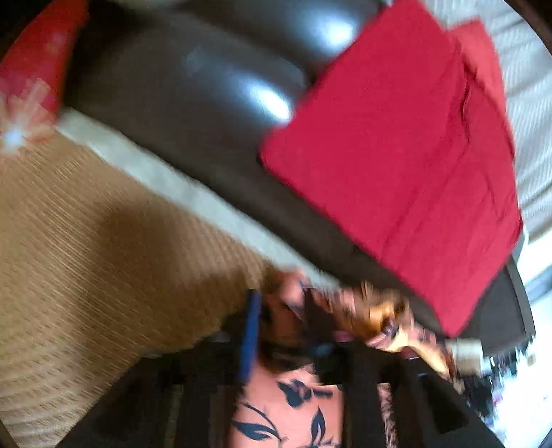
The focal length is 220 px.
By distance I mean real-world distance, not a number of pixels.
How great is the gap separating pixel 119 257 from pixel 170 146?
0.472 feet

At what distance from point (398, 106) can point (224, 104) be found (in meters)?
0.205

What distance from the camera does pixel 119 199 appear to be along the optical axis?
0.160 meters

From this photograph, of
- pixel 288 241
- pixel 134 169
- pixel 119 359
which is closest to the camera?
pixel 119 359

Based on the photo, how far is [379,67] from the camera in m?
0.195

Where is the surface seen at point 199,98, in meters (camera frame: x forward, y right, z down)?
(0.208, -0.085, -0.141)

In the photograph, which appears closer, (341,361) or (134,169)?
(341,361)

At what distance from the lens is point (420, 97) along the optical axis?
21.1 centimetres

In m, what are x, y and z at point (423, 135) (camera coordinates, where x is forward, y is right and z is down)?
(0.229, 0.195, -0.121)

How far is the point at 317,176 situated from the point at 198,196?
0.429 ft

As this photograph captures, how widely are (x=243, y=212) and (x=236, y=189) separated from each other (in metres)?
0.029

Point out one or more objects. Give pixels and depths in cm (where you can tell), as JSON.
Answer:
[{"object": "woven straw mat", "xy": [81, 243]}, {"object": "red patterned cushion", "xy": [23, 99]}, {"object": "red cloth", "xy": [404, 153], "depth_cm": 23.4}]

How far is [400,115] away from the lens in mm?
216

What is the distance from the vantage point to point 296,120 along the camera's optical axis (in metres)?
0.212

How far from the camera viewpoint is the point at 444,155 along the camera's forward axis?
0.804ft

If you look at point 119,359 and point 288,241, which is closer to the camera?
point 119,359

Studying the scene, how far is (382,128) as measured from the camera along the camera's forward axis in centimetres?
22.0

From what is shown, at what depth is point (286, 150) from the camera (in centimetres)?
22.4
